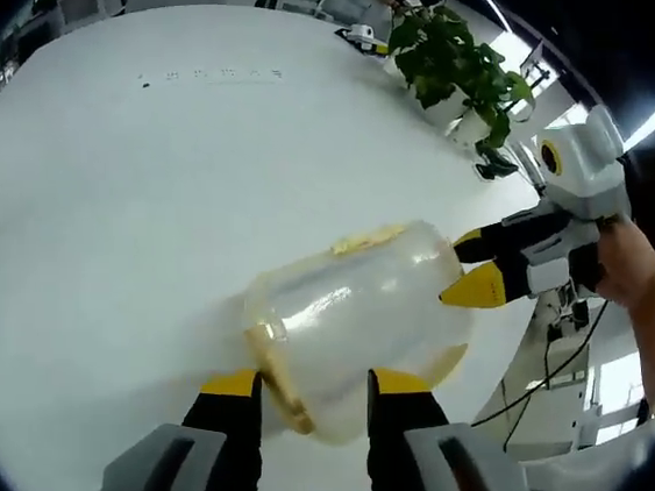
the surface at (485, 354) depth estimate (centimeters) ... 27.7
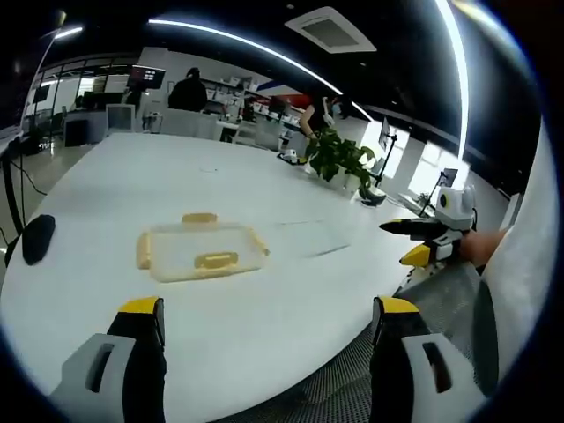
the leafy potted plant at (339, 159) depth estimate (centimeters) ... 82.3
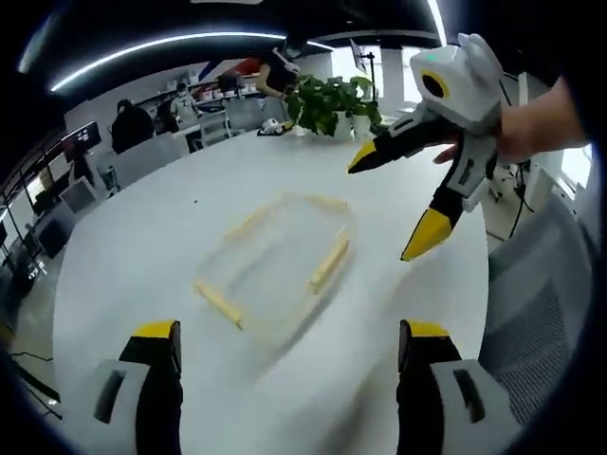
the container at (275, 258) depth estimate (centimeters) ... 27.7
